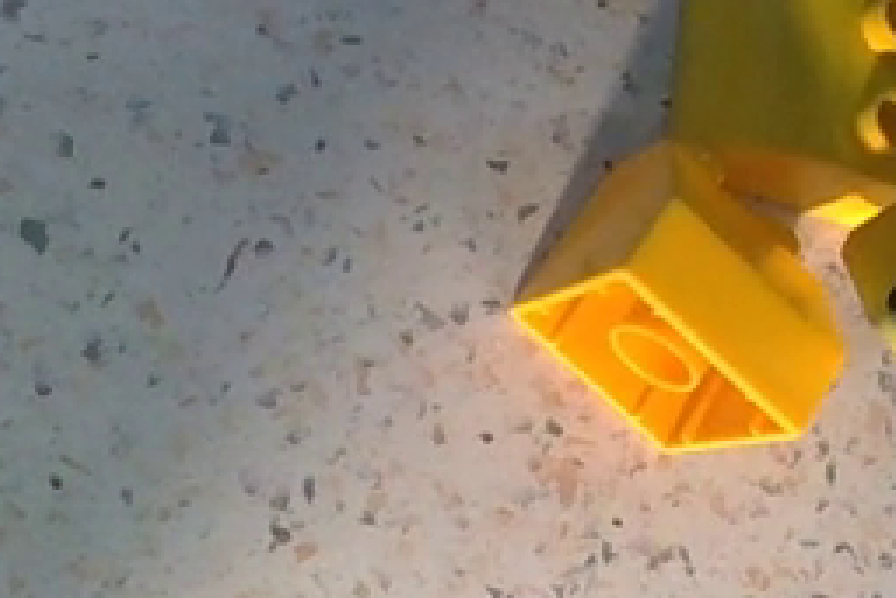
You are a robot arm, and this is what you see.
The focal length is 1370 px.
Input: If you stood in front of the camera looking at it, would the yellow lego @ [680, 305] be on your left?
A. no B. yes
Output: B
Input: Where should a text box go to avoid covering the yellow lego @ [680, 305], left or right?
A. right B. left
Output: B
